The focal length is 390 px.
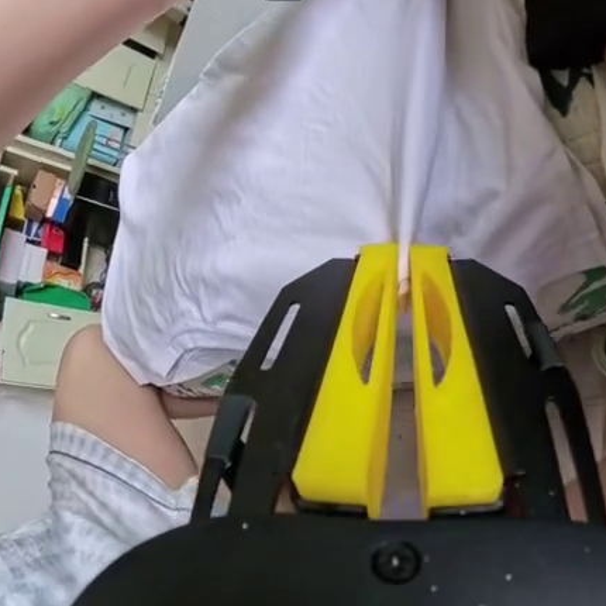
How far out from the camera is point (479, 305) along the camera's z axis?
0.283 ft

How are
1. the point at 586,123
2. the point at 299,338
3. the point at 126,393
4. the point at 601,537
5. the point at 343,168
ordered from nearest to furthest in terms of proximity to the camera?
1. the point at 601,537
2. the point at 299,338
3. the point at 586,123
4. the point at 343,168
5. the point at 126,393

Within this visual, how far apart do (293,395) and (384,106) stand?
20.2 cm

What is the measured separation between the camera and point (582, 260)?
0.516 ft

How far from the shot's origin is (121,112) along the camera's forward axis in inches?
87.54

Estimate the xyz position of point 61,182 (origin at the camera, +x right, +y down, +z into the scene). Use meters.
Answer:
(-1.360, -0.600, 1.949)

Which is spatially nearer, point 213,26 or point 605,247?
point 605,247

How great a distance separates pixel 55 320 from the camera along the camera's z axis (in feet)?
6.054

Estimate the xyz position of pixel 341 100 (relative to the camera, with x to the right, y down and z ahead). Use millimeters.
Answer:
(22, -135, 243)

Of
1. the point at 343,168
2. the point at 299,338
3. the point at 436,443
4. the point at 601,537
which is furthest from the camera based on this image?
the point at 343,168

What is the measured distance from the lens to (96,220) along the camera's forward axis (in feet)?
6.870

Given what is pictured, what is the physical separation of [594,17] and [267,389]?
179 millimetres

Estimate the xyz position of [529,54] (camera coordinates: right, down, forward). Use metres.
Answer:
(0.105, -0.120, 0.144)

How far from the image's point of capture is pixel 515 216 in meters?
0.164

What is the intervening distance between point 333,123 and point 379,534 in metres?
0.248

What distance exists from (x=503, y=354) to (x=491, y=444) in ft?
0.070

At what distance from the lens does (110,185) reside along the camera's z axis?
2.011 meters

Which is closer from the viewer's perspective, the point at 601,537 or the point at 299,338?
the point at 601,537

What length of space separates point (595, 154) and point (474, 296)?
121mm

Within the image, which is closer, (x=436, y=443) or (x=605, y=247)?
(x=436, y=443)

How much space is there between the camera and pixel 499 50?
0.527ft

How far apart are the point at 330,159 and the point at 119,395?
0.416 meters

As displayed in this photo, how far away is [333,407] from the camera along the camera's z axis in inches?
2.94
